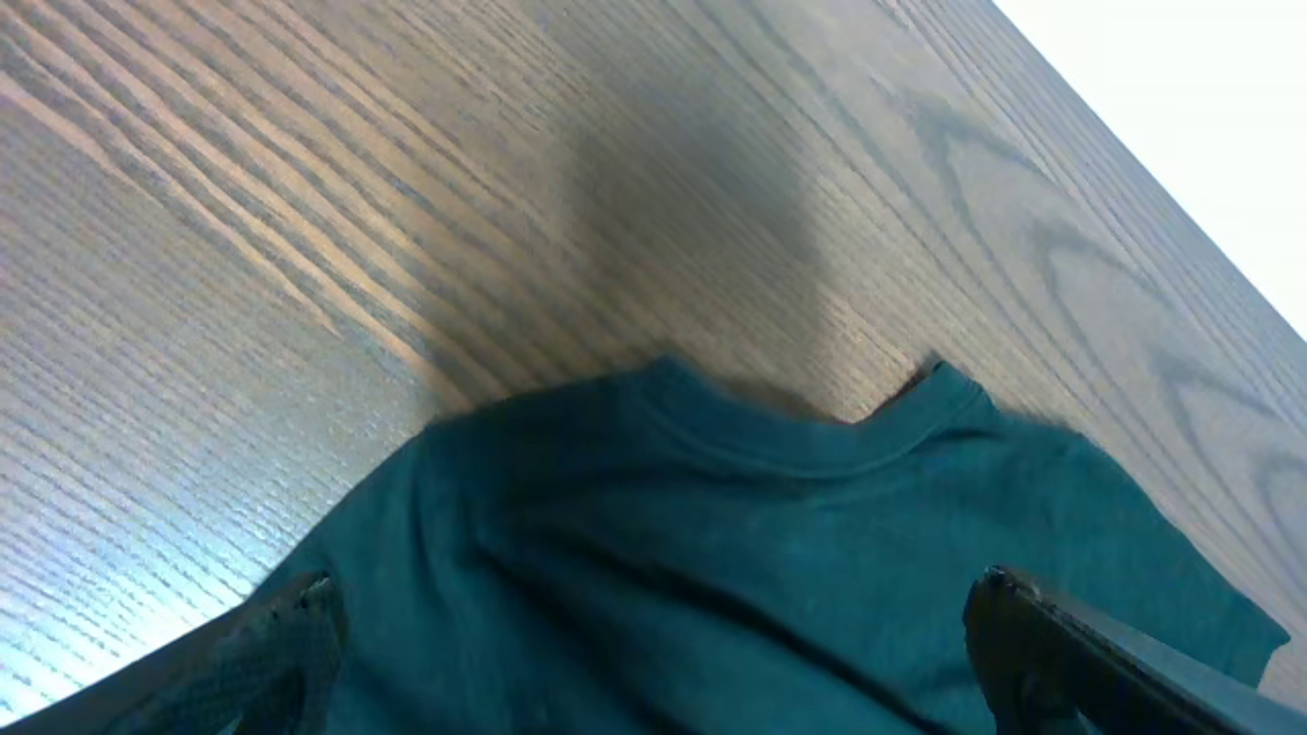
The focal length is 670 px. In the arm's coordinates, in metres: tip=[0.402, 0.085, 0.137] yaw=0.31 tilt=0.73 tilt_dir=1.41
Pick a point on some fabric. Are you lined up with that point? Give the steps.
Fabric: pixel (638, 558)
Going straight down, the gripper lands at: (494, 533)
Gap right in the picture ≈ 0.053 m
Gap up in the picture ≈ -0.010 m
Picture right, in the arm's axes = (cos(yaw), sin(yaw)) = (cos(0.31), sin(0.31)) = (0.952, 0.305)
Picture up, in the arm's axes = (-sin(yaw), cos(yaw)) = (-0.305, 0.952)
Move = gap right × picture right + gap up × picture up = 0.053 × (0.952, 0.305) + (-0.010) × (-0.305, 0.952) = (0.054, 0.007) m
Target = tip + move = (0.402, 0.085) + (0.054, 0.007) = (0.456, 0.092) m
Length of the move = √(0.054² + 0.007²) = 0.054 m
Lined up (within 0.02 m)? 0.054 ≥ 0.02, so no
